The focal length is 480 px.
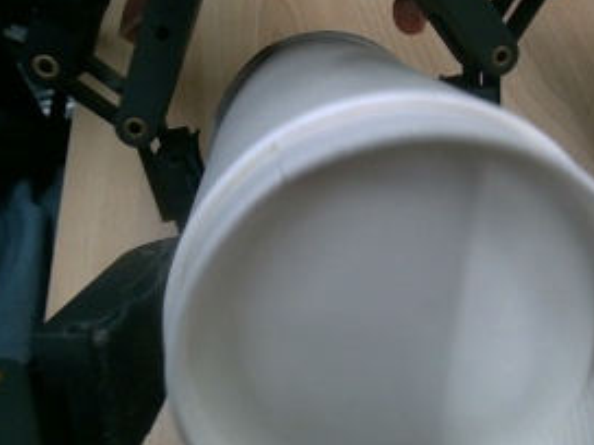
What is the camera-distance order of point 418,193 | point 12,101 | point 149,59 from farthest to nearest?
point 12,101, point 149,59, point 418,193

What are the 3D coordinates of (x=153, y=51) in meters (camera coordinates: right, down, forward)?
(-0.034, -0.041, 0.117)

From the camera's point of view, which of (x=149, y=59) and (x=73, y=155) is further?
(x=73, y=155)

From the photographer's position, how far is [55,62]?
0.118 meters

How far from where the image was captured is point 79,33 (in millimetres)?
116

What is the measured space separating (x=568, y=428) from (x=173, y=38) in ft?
0.367

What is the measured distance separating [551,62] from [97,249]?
0.243 m

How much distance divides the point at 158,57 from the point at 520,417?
0.107m

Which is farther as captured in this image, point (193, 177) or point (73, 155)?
point (73, 155)

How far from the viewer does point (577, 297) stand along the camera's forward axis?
0.195ft

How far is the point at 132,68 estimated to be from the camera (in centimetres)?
11.8

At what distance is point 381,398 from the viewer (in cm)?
6.2

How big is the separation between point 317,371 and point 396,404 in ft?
0.039

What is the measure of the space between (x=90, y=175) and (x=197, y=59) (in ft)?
0.303

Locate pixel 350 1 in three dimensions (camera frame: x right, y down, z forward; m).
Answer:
(0.033, -0.133, 0.287)

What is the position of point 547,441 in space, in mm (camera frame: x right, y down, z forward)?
(36, 31, 64)

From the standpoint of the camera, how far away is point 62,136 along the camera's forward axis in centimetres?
33.0

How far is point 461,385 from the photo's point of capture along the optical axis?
6.2 cm

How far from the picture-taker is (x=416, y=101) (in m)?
0.051

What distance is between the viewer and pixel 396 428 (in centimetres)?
6.4

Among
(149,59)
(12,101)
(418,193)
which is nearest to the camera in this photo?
(418,193)

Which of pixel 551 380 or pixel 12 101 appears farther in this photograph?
pixel 12 101

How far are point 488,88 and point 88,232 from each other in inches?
7.79
